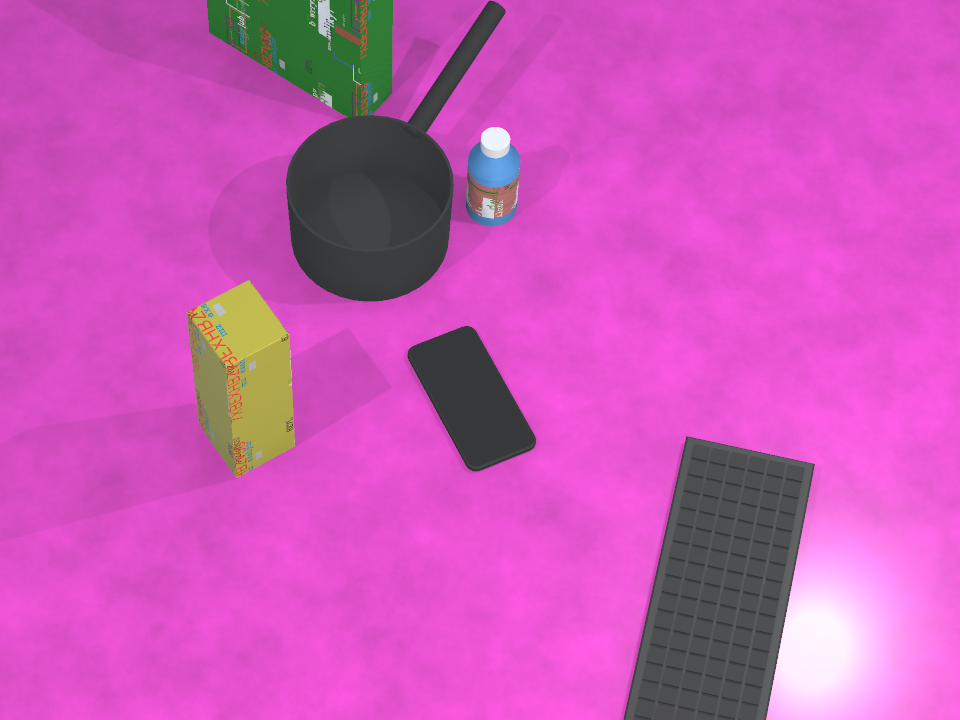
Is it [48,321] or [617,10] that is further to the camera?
[617,10]

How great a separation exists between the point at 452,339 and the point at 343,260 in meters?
0.14

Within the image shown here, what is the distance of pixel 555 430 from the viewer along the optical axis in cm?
266.5

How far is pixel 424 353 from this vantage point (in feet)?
8.85

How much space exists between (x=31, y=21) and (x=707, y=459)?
0.90 m

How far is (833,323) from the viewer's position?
108.01 inches

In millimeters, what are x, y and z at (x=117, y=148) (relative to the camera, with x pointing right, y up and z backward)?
(-385, 225, -2830)

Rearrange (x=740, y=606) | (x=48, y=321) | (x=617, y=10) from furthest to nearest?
(x=617, y=10)
(x=48, y=321)
(x=740, y=606)

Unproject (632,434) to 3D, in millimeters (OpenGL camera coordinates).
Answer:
(152, -74, -2666)

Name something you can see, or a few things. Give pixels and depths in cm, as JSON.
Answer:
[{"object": "pot", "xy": [379, 192], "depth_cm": 280.6}, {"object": "bottle", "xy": [493, 179], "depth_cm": 272.3}]

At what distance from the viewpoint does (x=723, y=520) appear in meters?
2.60

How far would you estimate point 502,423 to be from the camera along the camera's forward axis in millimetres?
2658

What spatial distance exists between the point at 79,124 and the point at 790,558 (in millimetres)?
892

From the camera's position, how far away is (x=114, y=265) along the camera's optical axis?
2752mm

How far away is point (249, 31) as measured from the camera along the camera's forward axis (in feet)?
9.38

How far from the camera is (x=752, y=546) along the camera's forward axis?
2.58 m

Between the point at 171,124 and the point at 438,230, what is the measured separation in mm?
349

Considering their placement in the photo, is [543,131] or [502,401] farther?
[543,131]
